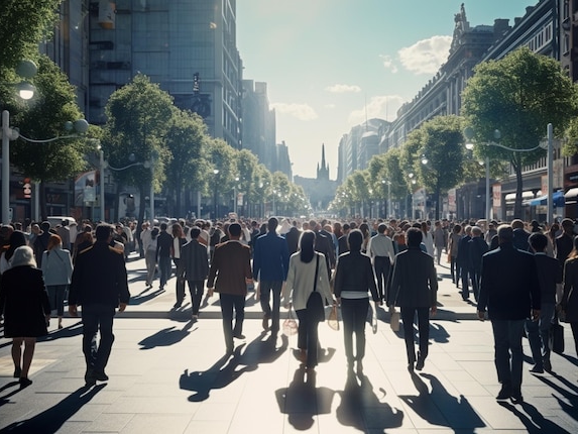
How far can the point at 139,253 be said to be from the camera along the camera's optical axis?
3464cm

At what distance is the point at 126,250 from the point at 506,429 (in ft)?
81.1

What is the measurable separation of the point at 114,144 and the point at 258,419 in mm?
40596

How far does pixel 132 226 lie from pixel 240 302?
3037cm

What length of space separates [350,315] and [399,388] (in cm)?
114

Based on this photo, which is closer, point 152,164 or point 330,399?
point 330,399

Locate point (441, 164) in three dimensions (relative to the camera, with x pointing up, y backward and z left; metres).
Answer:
(5.16, -57.91, -14.85)

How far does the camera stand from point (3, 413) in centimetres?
672

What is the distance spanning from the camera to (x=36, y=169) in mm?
34972

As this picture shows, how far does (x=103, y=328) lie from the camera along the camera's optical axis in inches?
319

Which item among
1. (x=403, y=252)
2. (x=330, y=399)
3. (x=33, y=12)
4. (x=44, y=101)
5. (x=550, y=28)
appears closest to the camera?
(x=330, y=399)

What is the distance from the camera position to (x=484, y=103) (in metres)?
38.6

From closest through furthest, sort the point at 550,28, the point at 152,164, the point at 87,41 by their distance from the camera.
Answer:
the point at 152,164
the point at 550,28
the point at 87,41

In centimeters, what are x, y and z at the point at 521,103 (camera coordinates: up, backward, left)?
(724, -3785, -1481)

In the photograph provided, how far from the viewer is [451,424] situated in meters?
6.28

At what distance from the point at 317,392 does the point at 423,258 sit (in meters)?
2.45

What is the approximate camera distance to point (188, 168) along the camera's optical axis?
56.9m

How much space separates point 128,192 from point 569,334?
67.7m

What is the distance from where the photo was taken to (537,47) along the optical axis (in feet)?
185

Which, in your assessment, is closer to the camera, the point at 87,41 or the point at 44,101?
the point at 44,101

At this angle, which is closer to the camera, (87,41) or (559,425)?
(559,425)

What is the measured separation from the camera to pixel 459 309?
47.7 ft

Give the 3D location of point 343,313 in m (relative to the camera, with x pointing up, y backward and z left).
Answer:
(-1.33, -8.19, -0.75)
